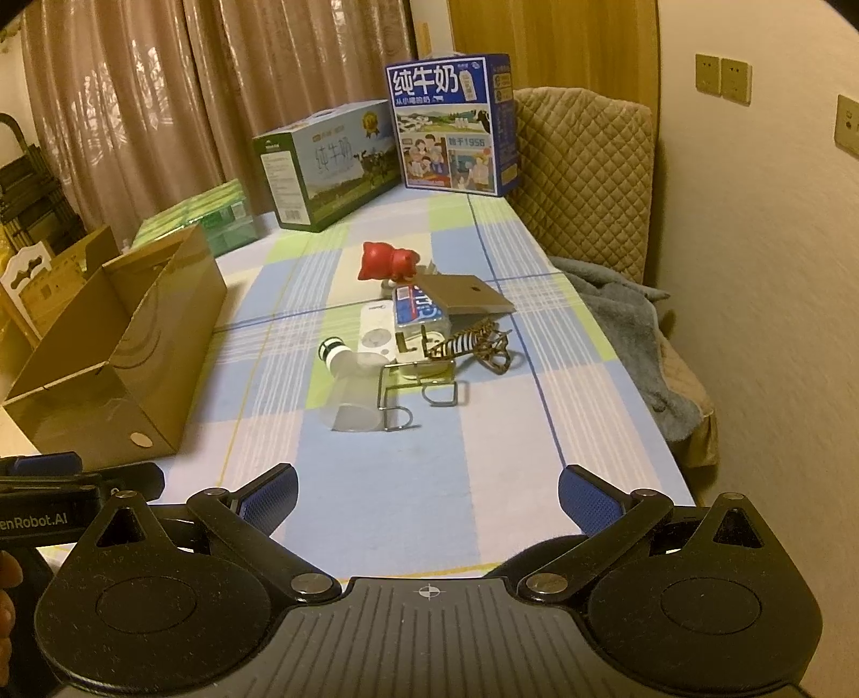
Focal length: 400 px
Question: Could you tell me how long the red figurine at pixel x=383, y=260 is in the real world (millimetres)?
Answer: 67 mm

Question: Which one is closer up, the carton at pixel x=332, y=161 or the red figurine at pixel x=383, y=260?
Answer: The red figurine

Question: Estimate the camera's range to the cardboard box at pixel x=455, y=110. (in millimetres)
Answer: 620 mm

